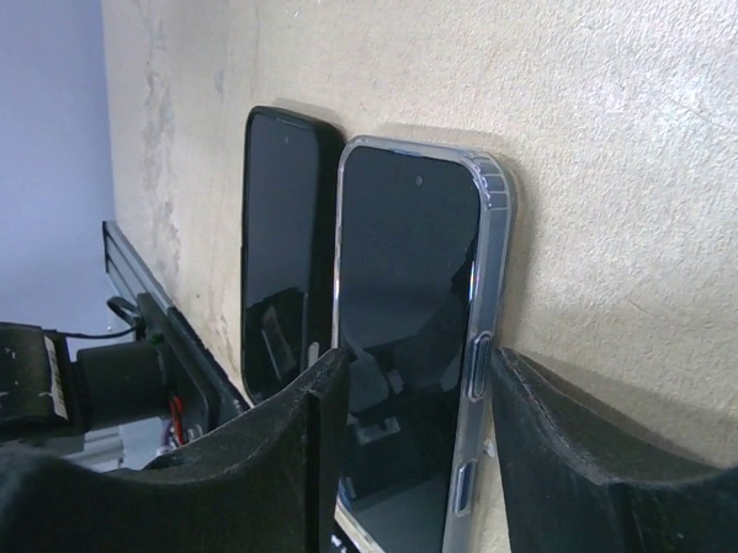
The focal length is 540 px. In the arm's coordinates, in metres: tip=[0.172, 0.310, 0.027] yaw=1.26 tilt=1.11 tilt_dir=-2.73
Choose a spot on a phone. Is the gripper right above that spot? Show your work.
Phone: pixel (425, 196)
Going straight down, the gripper lands at: (444, 354)
Offset right in the image ≈ -0.006 m
Offset up in the image ≈ 0.045 m
Image right, in the arm's axes = (cos(yaw), sin(yaw)) = (cos(1.26), sin(1.26)) = (0.306, 0.952)
Image up, in the arm's axes = (-sin(yaw), cos(yaw)) = (-0.952, 0.306)
Move = offset right × image right + offset up × image up = -0.006 × (0.306, 0.952) + 0.045 × (-0.952, 0.306) = (-0.045, 0.008) m
Goal = tip + move = (0.172, 0.310) + (-0.045, 0.008) = (0.127, 0.318) m
Length of the move = √((-0.045)² + 0.008²) = 0.046 m
Lined up (within 0.02 m)? 0.046 ≥ 0.02, so no
